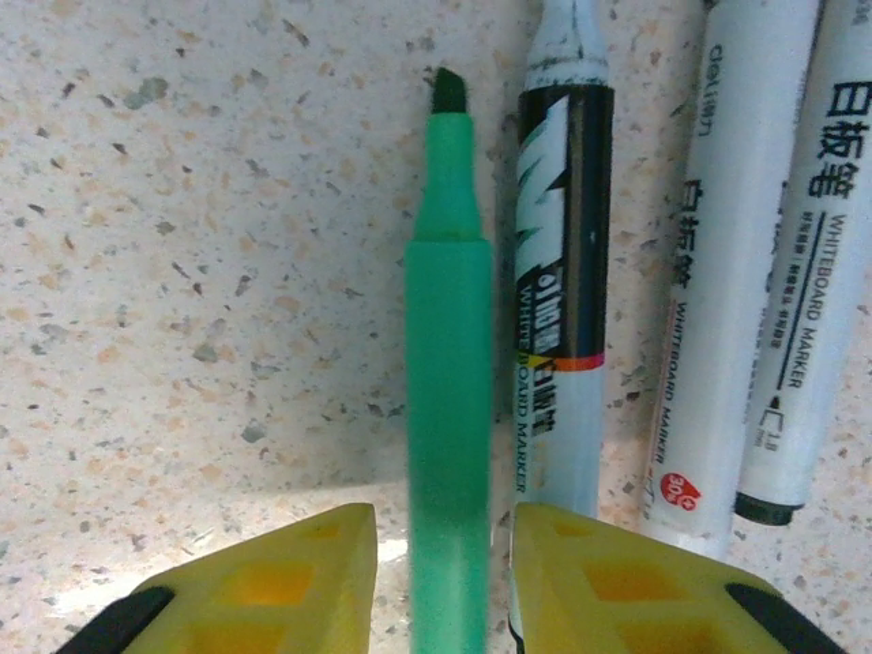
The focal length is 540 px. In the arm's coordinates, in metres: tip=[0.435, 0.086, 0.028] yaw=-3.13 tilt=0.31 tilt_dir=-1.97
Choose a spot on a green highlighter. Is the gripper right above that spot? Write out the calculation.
Green highlighter: at (447, 341)
Going straight down, the gripper lands at: (445, 530)
Gap right in the picture ≈ 0.000 m
Gap up in the picture ≈ 0.034 m
Picture right, in the arm's axes = (cos(yaw), sin(yaw)) = (cos(-3.13), sin(-3.13)) = (-1.000, -0.012)
Picture up, in the arm's axes = (-sin(yaw), cos(yaw)) = (0.012, -1.000)
Move = gap right × picture right + gap up × picture up = 0.000 × (-1.000, -0.012) + 0.034 × (0.012, -1.000) = (0.000, -0.034) m
Goal = tip + move = (0.435, 0.086) + (0.000, -0.034) = (0.435, 0.052) m
Distance to move = √(0.000² + (-0.034)²) = 0.034 m
Lined up (within 0.02 m)? 0.034 ≥ 0.02, so no
